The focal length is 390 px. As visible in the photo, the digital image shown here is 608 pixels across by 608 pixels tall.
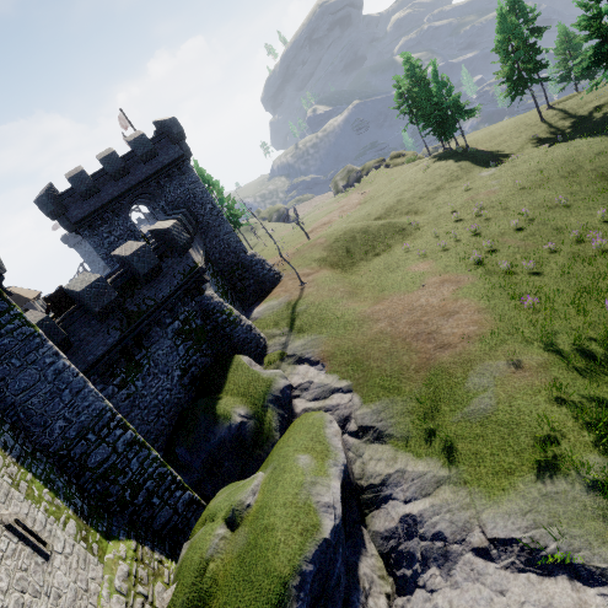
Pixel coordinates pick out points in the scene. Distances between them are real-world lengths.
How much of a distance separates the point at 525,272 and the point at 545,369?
8.89 meters

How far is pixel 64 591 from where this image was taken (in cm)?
1002

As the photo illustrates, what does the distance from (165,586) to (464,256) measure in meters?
21.5

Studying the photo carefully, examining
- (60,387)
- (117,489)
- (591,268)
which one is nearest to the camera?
(60,387)

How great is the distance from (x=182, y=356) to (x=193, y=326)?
1.93 metres

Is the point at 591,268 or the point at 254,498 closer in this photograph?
the point at 254,498

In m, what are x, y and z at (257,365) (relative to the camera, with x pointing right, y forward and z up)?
(-2.75, 22.89, -3.46)

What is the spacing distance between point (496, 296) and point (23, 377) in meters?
20.0

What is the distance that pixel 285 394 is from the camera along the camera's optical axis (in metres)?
20.6

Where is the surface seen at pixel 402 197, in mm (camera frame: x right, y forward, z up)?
(10103, 40626, 11205)

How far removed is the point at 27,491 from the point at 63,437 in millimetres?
2513

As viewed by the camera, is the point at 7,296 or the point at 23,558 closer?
the point at 23,558

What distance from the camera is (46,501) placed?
11.4m

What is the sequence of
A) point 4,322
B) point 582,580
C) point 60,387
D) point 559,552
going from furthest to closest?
point 60,387, point 4,322, point 559,552, point 582,580

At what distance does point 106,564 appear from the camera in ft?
39.8

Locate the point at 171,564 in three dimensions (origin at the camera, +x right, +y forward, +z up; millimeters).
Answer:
(-4802, 14629, -9270)

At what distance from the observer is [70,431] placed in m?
13.5

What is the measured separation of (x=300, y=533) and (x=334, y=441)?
16.1 ft

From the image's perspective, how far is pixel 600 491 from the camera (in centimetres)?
1049

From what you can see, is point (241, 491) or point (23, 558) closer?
point (23, 558)

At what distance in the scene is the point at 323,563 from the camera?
1167 cm

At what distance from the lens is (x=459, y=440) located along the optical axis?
14.4 metres

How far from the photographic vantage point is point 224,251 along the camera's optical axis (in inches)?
1294
